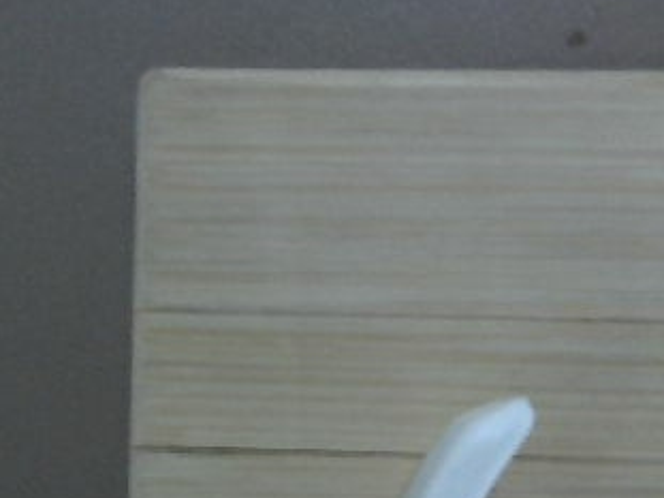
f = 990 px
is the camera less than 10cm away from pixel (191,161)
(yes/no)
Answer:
no
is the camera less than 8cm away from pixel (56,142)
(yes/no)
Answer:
no
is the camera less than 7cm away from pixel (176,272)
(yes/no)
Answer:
no
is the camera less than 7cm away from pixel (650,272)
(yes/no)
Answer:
no
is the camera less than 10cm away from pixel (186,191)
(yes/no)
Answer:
no
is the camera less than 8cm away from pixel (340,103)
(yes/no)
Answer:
no
